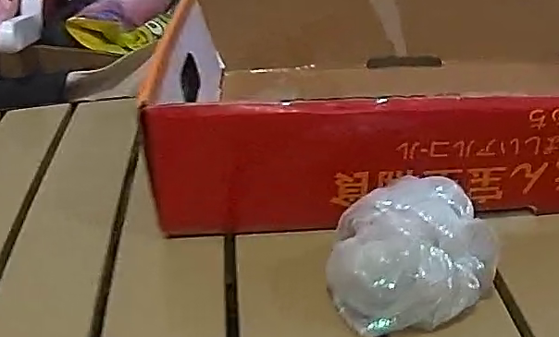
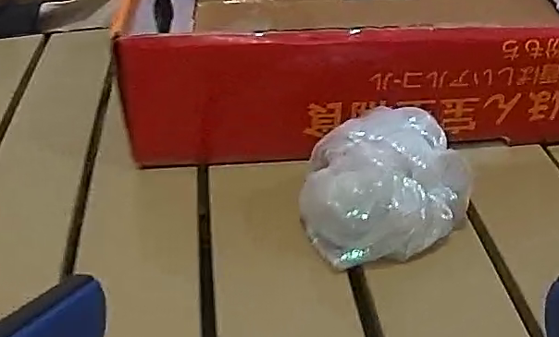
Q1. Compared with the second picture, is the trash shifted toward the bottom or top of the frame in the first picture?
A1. Bottom.

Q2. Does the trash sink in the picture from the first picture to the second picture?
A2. No.

